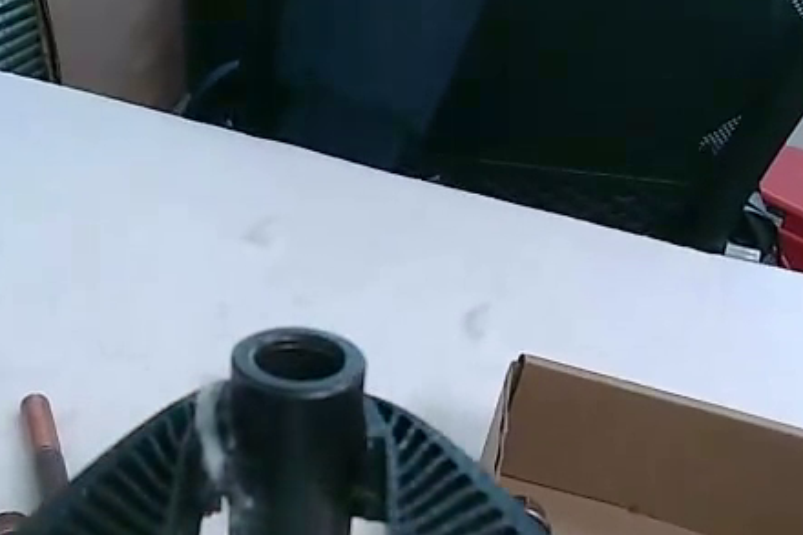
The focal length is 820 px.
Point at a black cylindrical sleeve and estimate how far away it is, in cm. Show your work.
Location: (294, 475)
Endpoints: (229, 462), (358, 462)
Apparent size = 358 − 229 = 129 px
Real size ≈ 1.9 cm
Depth = focal length × real size / apparent size = 820 × 1.9 / 129 = 12.1 cm
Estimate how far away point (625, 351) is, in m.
0.366
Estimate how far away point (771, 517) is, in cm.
27.3
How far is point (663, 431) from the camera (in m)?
0.266
